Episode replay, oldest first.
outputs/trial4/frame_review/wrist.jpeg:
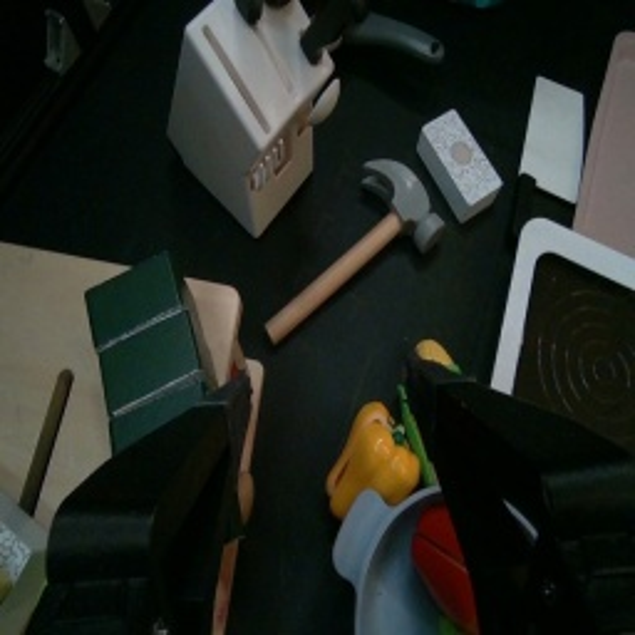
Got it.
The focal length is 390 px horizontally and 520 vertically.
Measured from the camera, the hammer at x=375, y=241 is 308 millimetres away.
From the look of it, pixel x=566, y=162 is 348 millimetres from the camera.
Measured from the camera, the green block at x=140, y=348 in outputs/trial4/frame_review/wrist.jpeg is 147 millimetres away.
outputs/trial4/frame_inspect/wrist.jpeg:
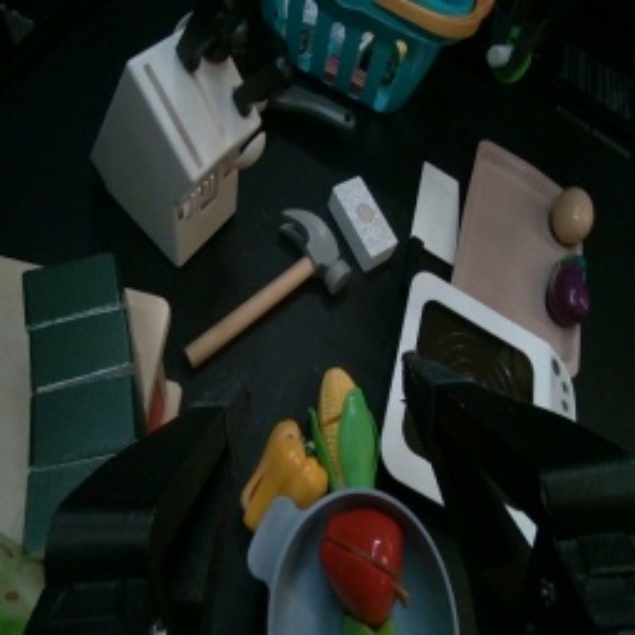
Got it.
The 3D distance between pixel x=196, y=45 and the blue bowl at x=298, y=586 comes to 267 millimetres.
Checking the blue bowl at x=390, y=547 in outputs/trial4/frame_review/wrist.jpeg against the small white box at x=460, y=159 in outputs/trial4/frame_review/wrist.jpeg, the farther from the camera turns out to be the small white box.
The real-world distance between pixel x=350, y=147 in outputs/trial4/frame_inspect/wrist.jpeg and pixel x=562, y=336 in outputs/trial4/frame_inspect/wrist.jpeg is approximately 276 millimetres.
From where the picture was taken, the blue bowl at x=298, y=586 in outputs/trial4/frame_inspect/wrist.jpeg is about 259 millimetres away.
